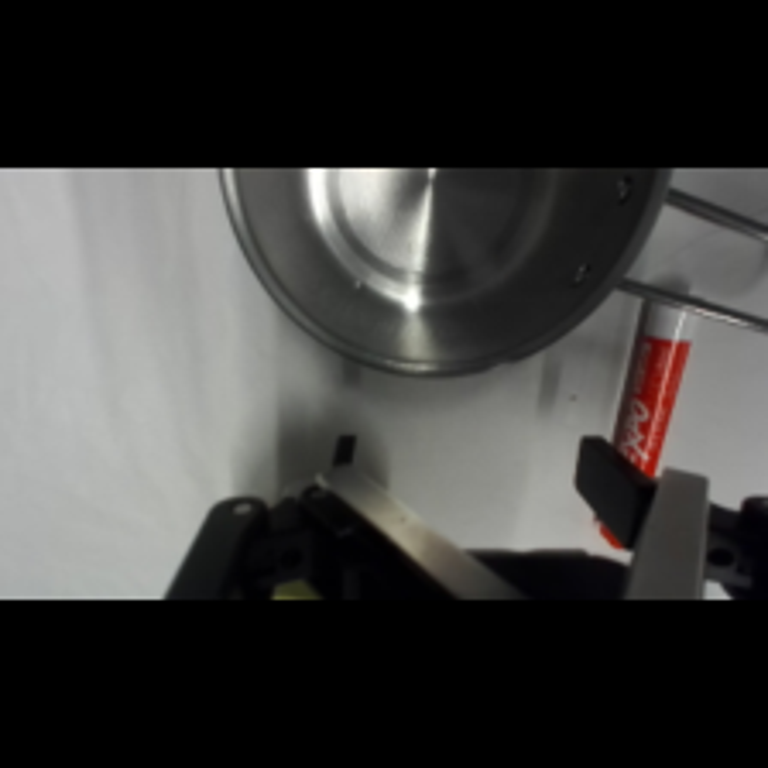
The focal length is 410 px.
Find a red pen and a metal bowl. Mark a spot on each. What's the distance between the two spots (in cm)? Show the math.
Red pen: at (653, 399), depth ≈ 17.5 cm
Metal bowl: at (430, 258), depth ≈ 17.5 cm
Offset across the image ≈ 11.1 cm
Depth offset = 17.5 - 17.5 = 0.0 cm
Total distance = √(offset across the image² + depth offset²) = √(11.1² + 0.0²) = 11.1 cm
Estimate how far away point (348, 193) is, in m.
0.168
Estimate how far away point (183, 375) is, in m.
0.200
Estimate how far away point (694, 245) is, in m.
0.170
